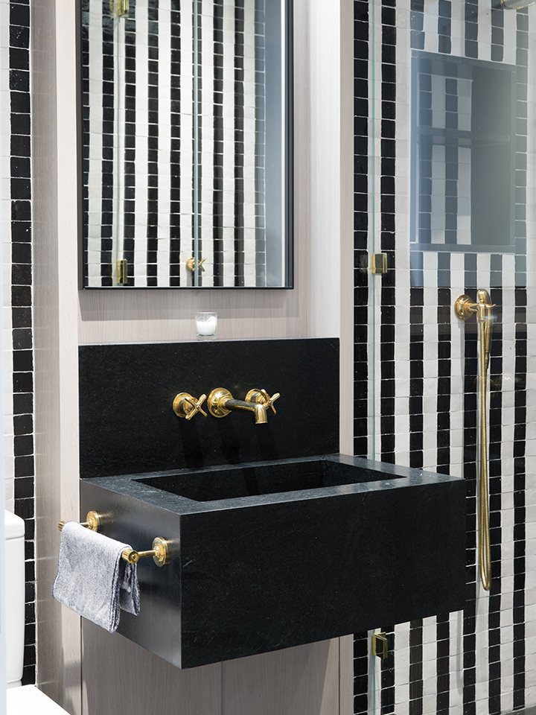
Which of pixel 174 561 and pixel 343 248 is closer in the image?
pixel 174 561

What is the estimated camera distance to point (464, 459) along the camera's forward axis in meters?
1.93

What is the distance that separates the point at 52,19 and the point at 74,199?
1.35ft

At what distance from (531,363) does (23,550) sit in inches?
48.5

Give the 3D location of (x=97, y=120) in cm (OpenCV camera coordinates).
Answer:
(-41, -57, 202)

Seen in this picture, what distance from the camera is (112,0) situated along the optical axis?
6.65 feet

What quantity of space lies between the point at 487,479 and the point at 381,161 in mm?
842

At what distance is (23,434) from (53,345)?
10.5 inches

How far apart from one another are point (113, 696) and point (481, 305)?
4.23ft

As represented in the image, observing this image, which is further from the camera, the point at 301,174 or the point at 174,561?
the point at 301,174

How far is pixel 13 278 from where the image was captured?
2.05m

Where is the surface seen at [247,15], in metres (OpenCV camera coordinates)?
(-0.06, -0.92, 2.24)

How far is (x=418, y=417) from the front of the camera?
2.03 m

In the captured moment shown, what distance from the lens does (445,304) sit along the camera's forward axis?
1.96 meters

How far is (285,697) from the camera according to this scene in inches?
89.1

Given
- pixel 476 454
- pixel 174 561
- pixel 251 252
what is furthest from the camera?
pixel 251 252

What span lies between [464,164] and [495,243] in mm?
209

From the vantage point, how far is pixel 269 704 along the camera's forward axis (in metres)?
2.25

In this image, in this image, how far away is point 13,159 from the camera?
203 cm

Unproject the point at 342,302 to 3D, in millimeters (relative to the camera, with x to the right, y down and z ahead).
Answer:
(201, -149, 2262)

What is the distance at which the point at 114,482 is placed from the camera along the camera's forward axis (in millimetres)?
1901

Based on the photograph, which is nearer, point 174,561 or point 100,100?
point 174,561

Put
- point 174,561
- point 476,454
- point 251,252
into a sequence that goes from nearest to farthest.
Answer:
point 174,561 → point 476,454 → point 251,252
